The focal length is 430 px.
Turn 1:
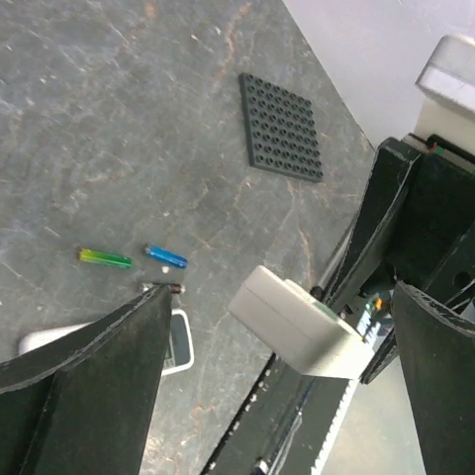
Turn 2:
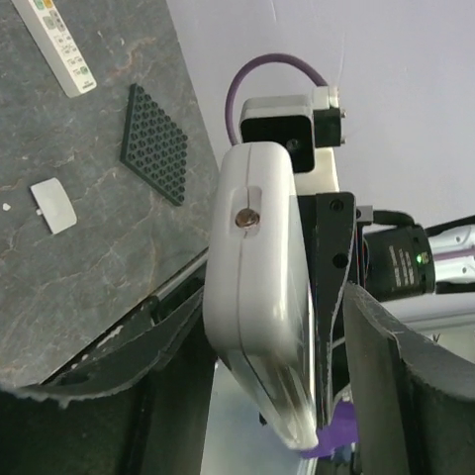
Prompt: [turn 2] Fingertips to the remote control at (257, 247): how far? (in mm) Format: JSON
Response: {"answer_mm": 59}

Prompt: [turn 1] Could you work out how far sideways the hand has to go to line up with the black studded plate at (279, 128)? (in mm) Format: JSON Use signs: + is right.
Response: {"right_mm": -7}

